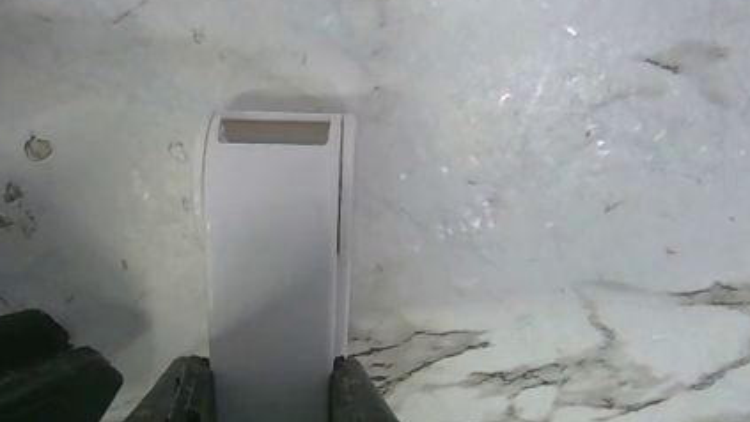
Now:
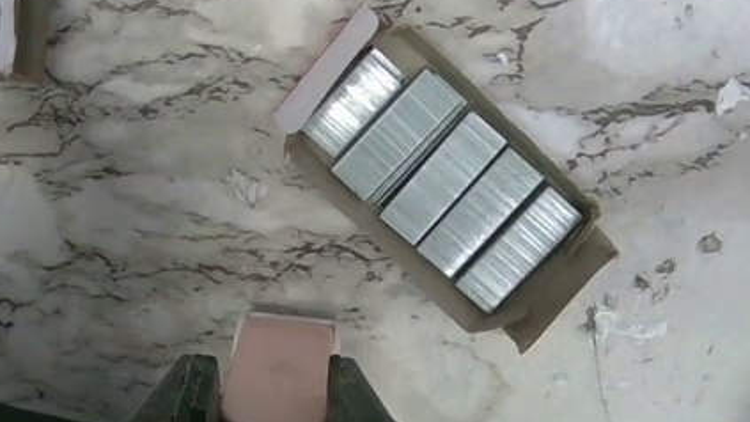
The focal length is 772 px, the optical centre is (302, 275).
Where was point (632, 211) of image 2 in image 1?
out of view
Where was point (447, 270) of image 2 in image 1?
out of view
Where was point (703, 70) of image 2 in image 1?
out of view
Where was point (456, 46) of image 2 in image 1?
out of view
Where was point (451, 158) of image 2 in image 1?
out of view
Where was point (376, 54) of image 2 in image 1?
out of view
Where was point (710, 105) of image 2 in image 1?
out of view
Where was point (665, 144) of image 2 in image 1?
out of view
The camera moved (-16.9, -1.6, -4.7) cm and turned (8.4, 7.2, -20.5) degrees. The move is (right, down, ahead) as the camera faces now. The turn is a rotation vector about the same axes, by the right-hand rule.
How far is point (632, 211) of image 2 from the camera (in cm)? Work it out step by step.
Same point in image 1: out of view, so can't triangulate
Estimated depth ≈ 19.7 cm
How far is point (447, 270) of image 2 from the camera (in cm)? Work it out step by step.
Same point in image 1: out of view, so can't triangulate
Estimated depth ≈ 19.9 cm
